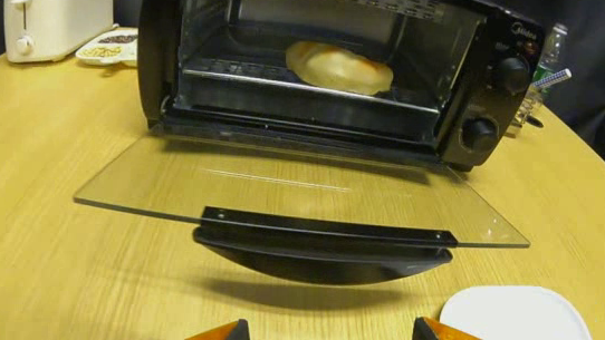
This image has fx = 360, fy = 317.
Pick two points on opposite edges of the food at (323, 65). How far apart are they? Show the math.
Actual span ≈ 9.2 cm
Edges: (285, 58), (392, 79)
Span in pixels = sqrt((392 - 285)^2 + (79 - 58)^2) = 109 px
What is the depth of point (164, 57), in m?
0.241
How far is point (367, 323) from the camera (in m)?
0.191
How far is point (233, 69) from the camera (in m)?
0.281
